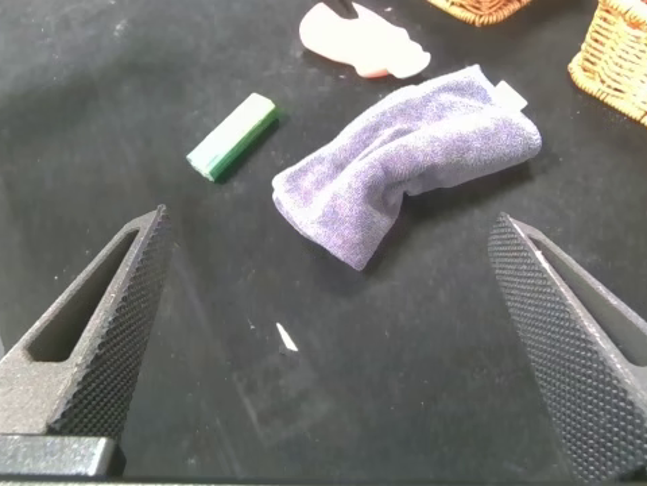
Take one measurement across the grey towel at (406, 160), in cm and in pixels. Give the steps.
Physical span ≈ 15.9 cm
Edge pixels: (299, 231), (497, 101)
Apparent span = √((497 − 299)² + (231 − 101)²) = 237 px
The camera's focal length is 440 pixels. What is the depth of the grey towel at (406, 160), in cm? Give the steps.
Distance from the camera = focal length × physical span / apparent span = 440 × 15.9 / 237 = 29.5 cm
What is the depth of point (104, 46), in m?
0.491
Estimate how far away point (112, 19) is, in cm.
51.4
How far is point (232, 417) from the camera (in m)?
0.268
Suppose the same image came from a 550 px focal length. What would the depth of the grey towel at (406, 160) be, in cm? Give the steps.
Distance from the camera = focal length × physical span / apparent span = 550 × 15.9 / 237 = 36.9 cm
